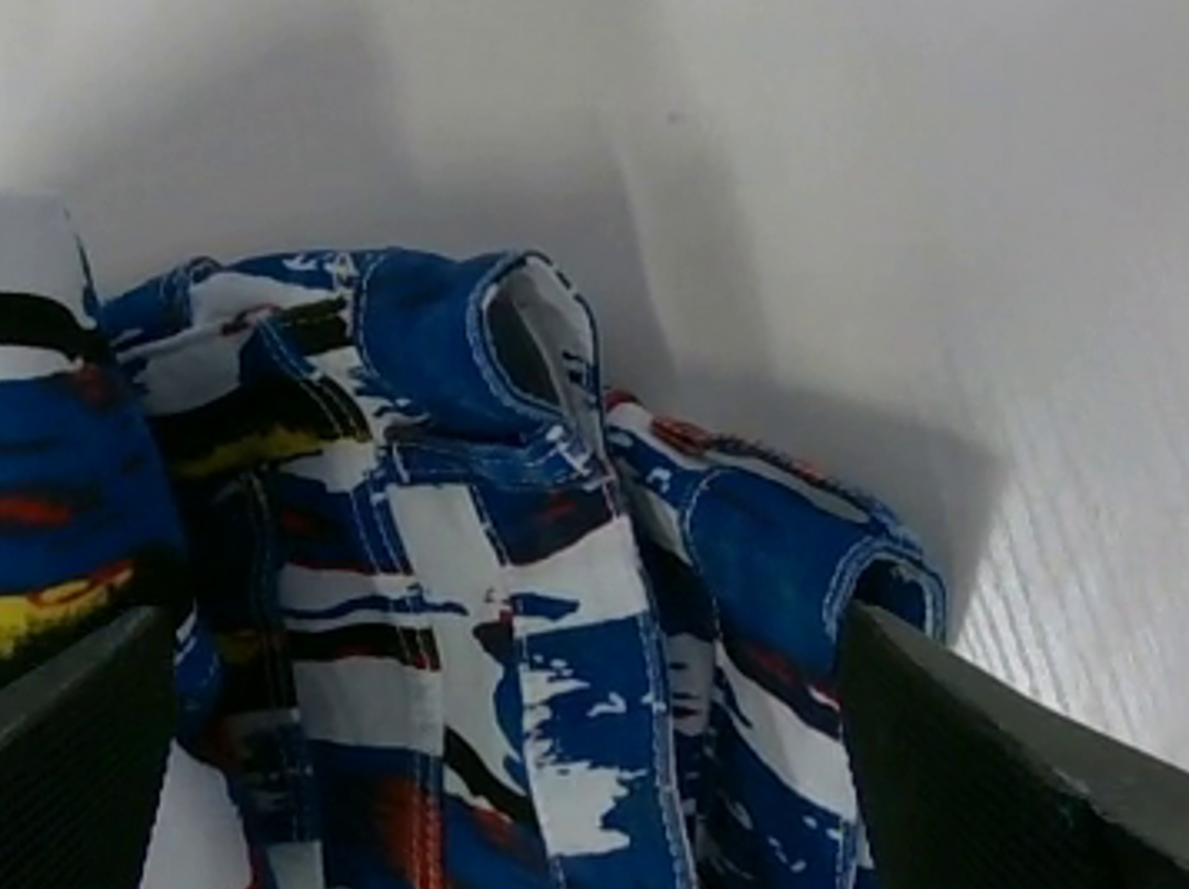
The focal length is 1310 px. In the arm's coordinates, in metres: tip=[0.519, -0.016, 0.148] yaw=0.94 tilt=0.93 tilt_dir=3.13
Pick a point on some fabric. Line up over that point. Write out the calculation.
Fabric: at (504, 677)
Going straight down, the gripper lands at: (925, 475)
Error right in the picture ≈ -0.071 m
Error up in the picture ≈ -0.043 m
Picture right, in the arm's axes = (cos(yaw), sin(yaw)) = (cos(0.94), sin(0.94)) = (0.590, 0.808)
Picture up, in the arm's axes = (-sin(yaw), cos(yaw)) = (-0.808, 0.590)
Move = error right × picture right + error up × picture up = -0.071 × (0.590, 0.808) + (-0.043) × (-0.808, 0.590) = (-0.007, -0.083) m
Target = tip + move = (0.519, -0.016) + (-0.007, -0.083) = (0.512, -0.099) m
Length of the move = √((-0.007)² + (-0.083)²) = 0.083 m
Lined up before the move (within 0.02 m)? 0.083 ≥ 0.02, so no
